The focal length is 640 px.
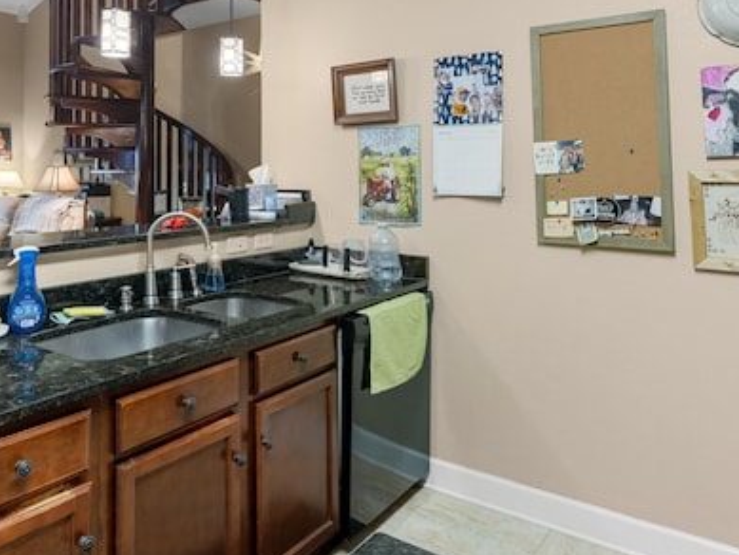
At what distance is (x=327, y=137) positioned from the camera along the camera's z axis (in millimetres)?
2862

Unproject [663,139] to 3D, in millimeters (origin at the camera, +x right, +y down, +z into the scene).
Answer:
(938, -444, 2139)

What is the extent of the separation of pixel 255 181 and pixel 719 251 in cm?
183

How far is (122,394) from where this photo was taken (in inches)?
56.2

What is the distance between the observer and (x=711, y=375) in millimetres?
2168

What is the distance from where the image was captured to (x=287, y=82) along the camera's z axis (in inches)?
116

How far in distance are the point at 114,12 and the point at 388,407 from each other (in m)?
2.04

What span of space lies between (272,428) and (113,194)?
6580mm

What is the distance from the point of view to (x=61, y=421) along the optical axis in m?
1.29

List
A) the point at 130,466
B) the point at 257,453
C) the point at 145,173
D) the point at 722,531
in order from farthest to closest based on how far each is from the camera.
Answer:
the point at 145,173 > the point at 722,531 > the point at 257,453 > the point at 130,466

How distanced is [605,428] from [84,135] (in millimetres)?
5262

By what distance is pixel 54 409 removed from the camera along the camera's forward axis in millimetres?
1275

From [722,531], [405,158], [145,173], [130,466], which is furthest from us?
[145,173]

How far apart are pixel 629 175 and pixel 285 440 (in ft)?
4.66

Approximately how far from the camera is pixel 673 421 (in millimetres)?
2245

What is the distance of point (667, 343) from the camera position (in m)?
2.23

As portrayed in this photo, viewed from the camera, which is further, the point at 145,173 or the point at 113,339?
the point at 145,173

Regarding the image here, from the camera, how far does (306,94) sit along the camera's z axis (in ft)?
9.50

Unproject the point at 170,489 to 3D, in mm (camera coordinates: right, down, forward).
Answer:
(-493, 521, 1544)

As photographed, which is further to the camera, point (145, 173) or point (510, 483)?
point (145, 173)

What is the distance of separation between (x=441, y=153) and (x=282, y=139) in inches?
32.8

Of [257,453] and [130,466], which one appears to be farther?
[257,453]

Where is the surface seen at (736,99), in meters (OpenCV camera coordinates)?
(1.10, -0.54, 2.02)
